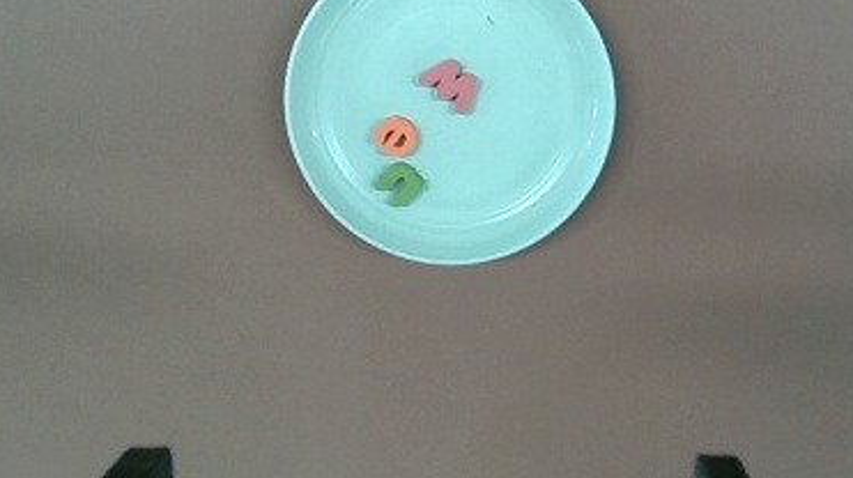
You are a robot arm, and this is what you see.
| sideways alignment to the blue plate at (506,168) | 1.9 cm right |
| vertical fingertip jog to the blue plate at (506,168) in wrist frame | 0.2 cm up |
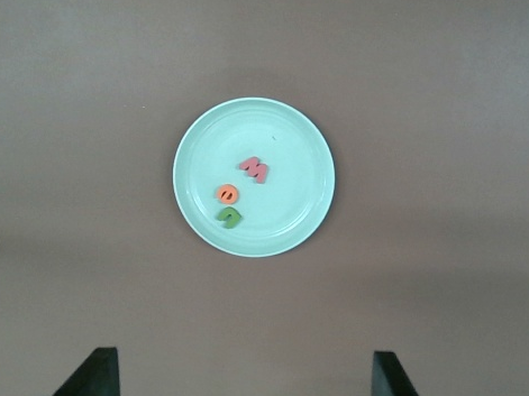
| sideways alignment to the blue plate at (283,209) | 2.2 cm right |
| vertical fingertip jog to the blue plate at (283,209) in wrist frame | 0.5 cm up |
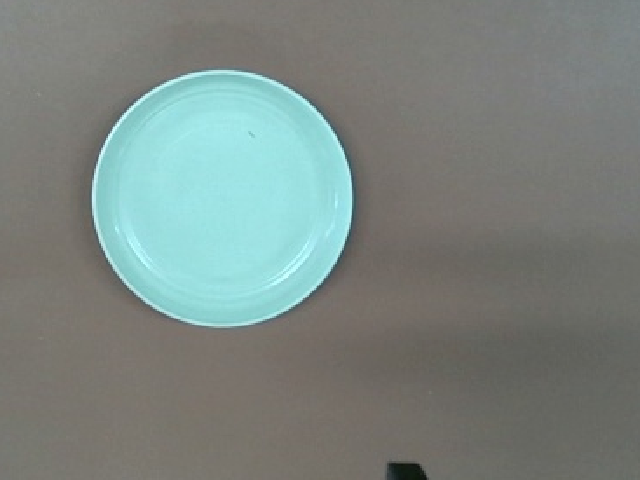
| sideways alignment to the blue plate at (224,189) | 0.3 cm right |
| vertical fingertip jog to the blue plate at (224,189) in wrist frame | 5.0 cm up |
